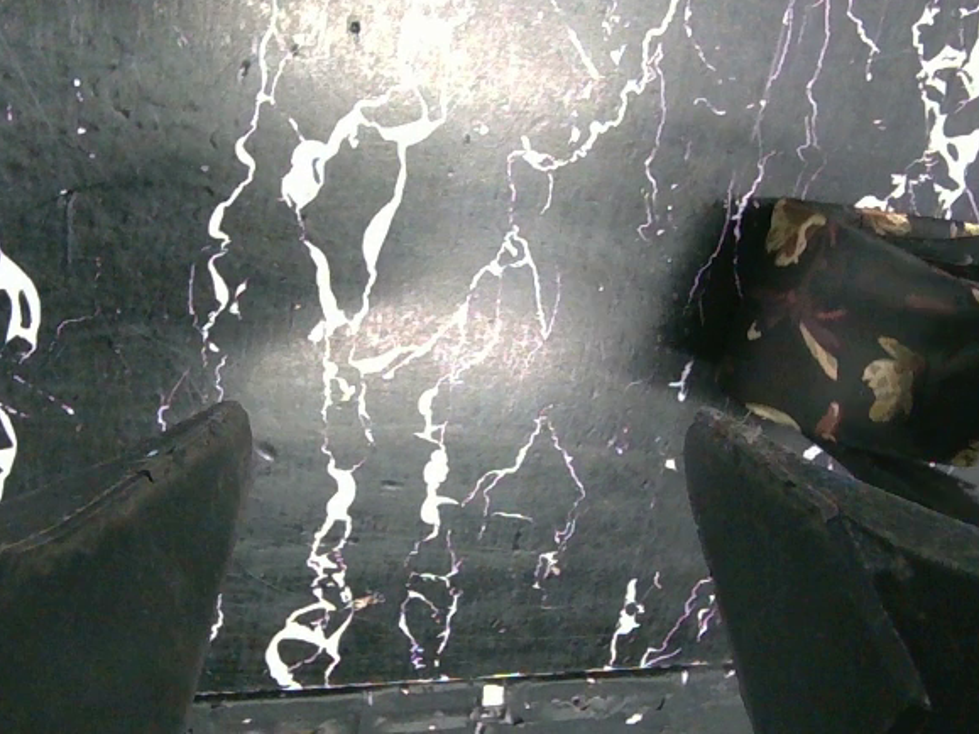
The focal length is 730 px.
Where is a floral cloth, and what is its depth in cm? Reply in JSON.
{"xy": [881, 354], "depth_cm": 23.6}
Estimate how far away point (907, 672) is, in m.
0.073
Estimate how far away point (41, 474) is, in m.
0.220
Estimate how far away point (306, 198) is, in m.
0.222
